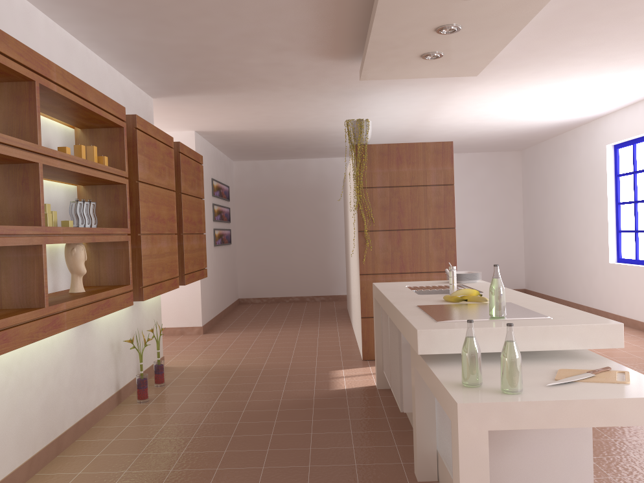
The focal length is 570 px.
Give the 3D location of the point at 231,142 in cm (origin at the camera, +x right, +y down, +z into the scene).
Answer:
(-125, -138, 795)

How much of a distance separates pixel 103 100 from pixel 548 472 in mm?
2818

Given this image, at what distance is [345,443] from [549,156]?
22.6 feet

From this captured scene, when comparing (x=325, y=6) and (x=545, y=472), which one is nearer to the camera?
(x=545, y=472)

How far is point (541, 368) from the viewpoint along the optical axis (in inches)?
87.9

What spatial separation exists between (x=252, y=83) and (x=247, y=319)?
162 inches

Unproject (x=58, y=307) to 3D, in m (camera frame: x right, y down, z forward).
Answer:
(-1.16, 0.29, 2.51)

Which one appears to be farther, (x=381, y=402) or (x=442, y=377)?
(x=381, y=402)

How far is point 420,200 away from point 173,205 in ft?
7.29

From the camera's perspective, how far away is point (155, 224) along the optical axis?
3997 millimetres

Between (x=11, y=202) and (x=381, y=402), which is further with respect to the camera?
(x=381, y=402)

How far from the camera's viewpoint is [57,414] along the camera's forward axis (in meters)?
3.25

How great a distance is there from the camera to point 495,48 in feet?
12.3

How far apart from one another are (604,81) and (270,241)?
607 centimetres

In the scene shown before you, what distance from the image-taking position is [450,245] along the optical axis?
5.31 m

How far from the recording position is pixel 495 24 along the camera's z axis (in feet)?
10.8

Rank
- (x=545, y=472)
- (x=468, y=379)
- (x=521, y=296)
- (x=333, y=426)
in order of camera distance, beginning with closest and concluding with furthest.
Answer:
(x=468, y=379), (x=545, y=472), (x=521, y=296), (x=333, y=426)

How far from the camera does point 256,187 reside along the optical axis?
1002 cm

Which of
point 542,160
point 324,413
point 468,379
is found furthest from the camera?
point 542,160

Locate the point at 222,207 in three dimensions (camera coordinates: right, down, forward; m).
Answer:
(-1.51, -0.52, 8.72)

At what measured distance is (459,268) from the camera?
32.9 ft

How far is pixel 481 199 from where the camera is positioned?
1000cm

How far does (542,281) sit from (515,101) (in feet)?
13.4
